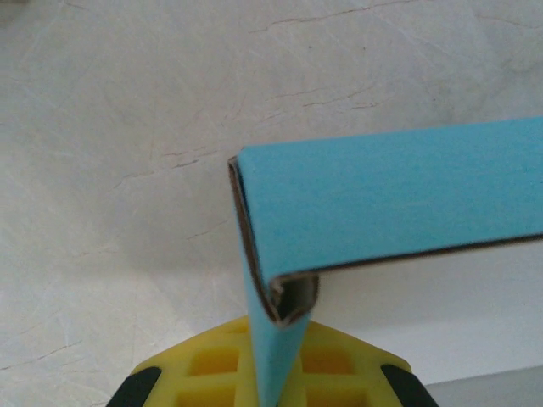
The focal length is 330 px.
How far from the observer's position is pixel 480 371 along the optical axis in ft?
0.477

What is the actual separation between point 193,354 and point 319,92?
0.101 m

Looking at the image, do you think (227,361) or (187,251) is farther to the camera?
(187,251)

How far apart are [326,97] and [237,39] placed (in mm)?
40

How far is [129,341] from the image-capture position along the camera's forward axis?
0.127 m

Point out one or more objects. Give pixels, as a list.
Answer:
- paper box (389, 203)

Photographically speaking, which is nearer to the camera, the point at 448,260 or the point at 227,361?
the point at 227,361

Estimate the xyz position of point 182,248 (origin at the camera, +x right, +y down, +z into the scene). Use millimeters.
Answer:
(-32, 17, 127)

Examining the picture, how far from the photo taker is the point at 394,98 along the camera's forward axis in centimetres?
13.1

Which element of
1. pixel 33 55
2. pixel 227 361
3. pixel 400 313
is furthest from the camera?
pixel 400 313

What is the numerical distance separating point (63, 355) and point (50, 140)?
8.1 centimetres

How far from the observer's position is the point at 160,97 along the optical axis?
12.1 centimetres

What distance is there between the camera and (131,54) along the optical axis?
11.9 centimetres

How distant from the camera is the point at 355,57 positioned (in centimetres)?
12.8

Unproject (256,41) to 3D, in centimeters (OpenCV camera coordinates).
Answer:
(-0.4, -6.1, 12.3)

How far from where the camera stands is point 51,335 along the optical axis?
0.124 m

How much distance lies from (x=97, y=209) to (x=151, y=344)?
0.183 ft

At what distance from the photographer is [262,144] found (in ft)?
0.414
